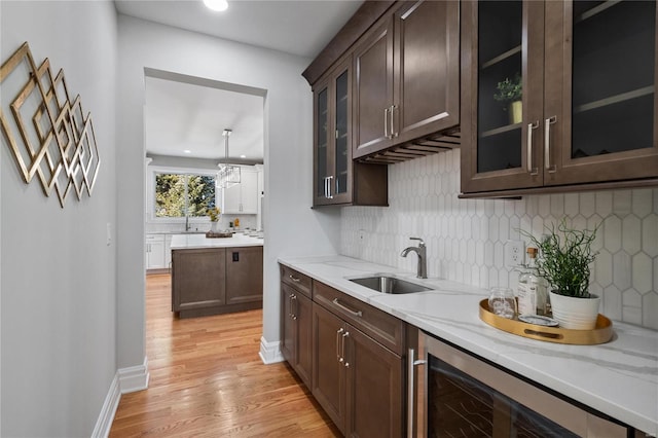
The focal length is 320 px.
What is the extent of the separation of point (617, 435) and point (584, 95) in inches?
34.8

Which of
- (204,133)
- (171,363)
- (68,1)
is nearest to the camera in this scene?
(68,1)

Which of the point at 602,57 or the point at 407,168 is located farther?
the point at 407,168

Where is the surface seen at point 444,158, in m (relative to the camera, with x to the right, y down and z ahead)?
(0.69, -0.36, 1.92)

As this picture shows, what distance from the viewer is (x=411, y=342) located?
125 cm

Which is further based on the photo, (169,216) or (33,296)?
(169,216)

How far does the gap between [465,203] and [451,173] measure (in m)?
0.20

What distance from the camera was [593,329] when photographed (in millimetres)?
947

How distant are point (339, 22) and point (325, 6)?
22 centimetres

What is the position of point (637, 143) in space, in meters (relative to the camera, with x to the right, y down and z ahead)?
(0.81, -0.20, 0.84)

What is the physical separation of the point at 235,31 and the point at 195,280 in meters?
2.92

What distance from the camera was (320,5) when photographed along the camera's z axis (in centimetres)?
223

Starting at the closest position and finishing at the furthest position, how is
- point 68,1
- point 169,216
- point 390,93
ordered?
point 68,1
point 390,93
point 169,216

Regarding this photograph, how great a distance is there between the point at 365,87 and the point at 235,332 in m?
2.86

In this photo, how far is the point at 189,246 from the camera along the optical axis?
4.11 meters

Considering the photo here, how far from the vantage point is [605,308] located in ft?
3.92

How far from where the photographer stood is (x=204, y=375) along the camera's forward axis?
2.57 meters

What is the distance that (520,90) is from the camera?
1.14 meters

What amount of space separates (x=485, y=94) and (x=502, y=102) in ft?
0.29

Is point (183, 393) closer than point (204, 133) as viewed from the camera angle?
Yes

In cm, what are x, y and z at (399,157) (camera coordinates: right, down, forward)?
(47, -41, 215)

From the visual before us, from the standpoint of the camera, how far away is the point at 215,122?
196 inches

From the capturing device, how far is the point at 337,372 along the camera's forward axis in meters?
1.82
